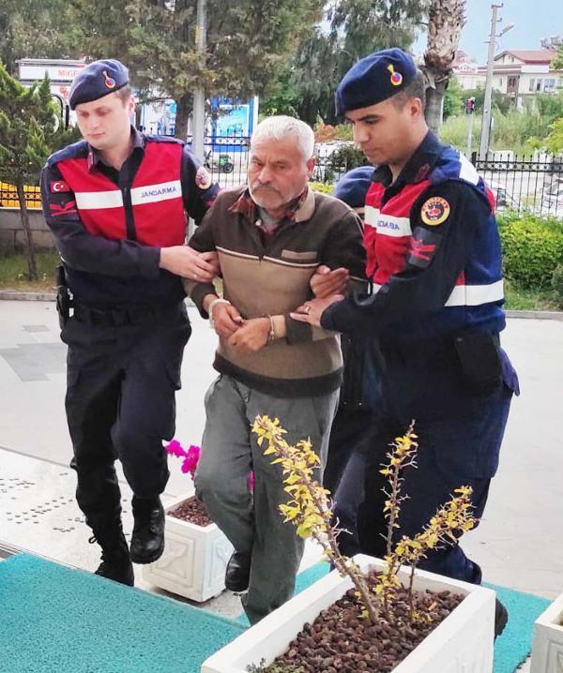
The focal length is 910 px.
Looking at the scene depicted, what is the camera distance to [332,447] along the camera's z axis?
3.23 metres

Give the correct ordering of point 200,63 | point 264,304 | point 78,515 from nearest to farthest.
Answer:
1. point 264,304
2. point 78,515
3. point 200,63

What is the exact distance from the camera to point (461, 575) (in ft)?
9.02

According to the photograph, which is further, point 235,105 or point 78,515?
point 235,105

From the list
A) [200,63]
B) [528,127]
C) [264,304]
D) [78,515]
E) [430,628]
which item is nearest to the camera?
[430,628]

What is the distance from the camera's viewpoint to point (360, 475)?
3.15 meters

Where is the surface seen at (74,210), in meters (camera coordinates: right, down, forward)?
(-0.69, -0.42, 3.03)

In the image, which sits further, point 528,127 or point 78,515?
point 528,127

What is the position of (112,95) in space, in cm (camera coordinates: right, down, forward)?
(-55, -79, 297)

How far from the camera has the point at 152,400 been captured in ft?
9.98

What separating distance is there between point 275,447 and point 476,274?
2.48ft

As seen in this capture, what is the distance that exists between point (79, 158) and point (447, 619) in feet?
6.18

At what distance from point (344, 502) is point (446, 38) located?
35.0 feet

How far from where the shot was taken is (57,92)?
52.1ft

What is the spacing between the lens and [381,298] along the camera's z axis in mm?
2436

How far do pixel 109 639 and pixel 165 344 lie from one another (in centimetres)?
97

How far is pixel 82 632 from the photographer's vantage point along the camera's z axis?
9.74 feet

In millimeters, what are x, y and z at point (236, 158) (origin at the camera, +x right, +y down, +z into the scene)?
(-1126, -4493, 23062)

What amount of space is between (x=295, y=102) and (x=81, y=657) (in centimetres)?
3419

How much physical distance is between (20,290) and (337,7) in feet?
74.1

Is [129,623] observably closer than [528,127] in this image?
Yes

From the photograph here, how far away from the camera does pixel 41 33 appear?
1202 inches

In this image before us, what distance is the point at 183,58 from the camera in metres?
15.7
